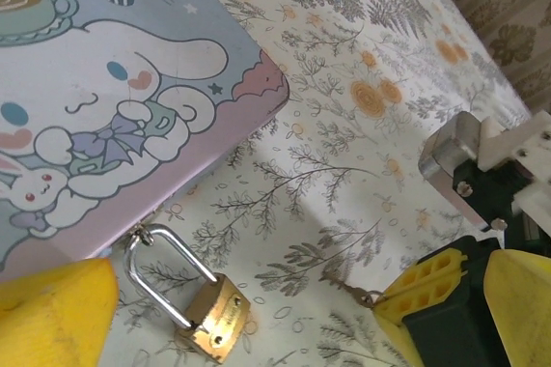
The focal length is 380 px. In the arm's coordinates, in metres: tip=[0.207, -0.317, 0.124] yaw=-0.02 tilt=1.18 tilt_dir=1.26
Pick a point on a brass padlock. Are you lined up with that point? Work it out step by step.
Brass padlock: pixel (213, 321)
Spot straight below the gripper: (179, 327)
Offset right in the picture ≈ 0.014 m
Offset up in the picture ≈ 0.004 m
Picture right, in the arm's axes = (cos(yaw), sin(yaw)) = (cos(-0.02), sin(-0.02)) = (1.000, -0.020)
Picture up, in the arm's axes = (-sin(yaw), cos(yaw)) = (0.020, 1.000)
Move = offset right × picture right + offset up × picture up = 0.014 × (1.000, -0.020) + 0.004 × (0.020, 1.000) = (0.014, 0.004) m
New position = tip + move = (0.207, -0.317) + (0.014, 0.004) = (0.221, -0.313) m
Length of the move = √(0.014² + 0.004²) = 0.015 m
Lined up (within 0.02 m)? 0.015 < 0.02, so yes
